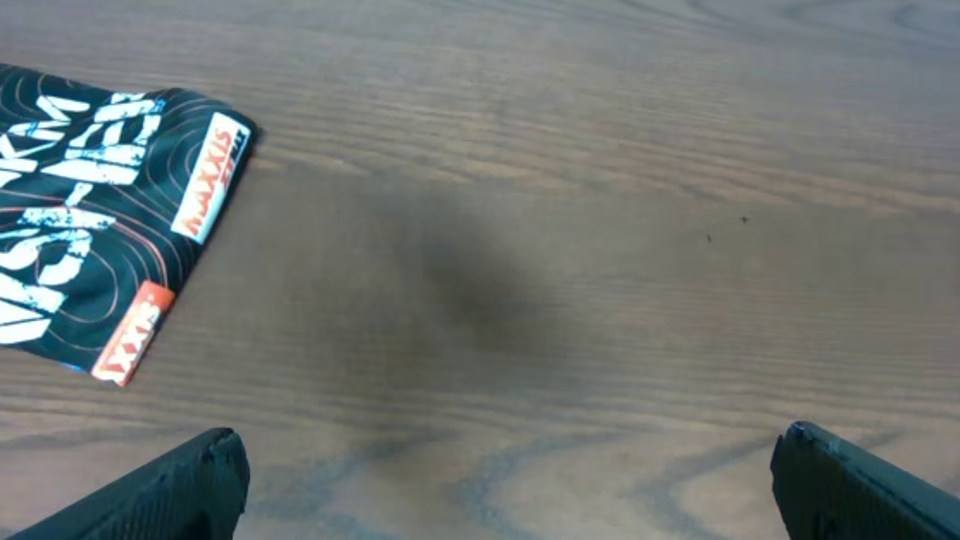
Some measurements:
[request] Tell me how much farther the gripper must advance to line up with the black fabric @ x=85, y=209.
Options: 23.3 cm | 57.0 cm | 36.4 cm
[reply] 23.3 cm
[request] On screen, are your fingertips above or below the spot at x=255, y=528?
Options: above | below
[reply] above
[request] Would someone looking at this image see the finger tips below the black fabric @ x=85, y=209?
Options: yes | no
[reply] yes
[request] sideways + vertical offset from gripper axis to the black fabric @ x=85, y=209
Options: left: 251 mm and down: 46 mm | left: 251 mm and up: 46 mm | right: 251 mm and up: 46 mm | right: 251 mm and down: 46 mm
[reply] left: 251 mm and down: 46 mm
